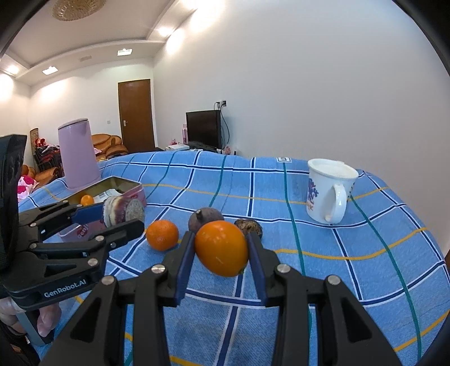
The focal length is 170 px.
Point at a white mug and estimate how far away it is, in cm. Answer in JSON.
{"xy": [332, 179], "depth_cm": 22.6}
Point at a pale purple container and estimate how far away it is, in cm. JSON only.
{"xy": [80, 165], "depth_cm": 41.2}
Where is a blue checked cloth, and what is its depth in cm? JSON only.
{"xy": [233, 328], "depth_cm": 12.5}
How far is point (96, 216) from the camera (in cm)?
15.0
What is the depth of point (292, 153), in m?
1.31
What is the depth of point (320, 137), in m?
1.05
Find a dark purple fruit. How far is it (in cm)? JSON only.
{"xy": [205, 215], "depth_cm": 22.4}
